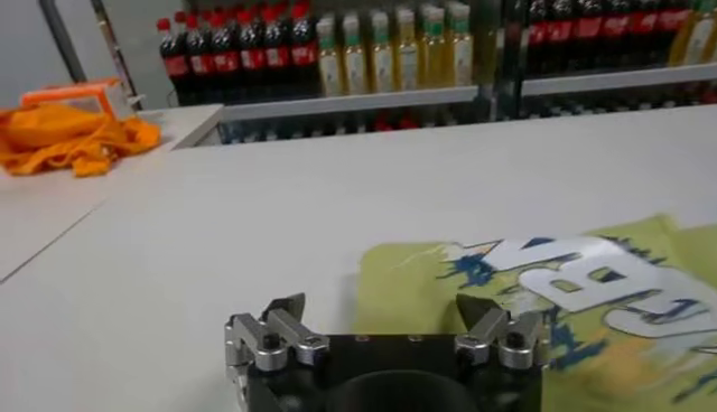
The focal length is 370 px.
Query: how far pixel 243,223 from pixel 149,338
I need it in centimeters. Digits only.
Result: 14.8
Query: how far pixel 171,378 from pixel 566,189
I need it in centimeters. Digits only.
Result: 39.0
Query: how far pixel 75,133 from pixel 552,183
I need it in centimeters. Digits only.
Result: 69.3
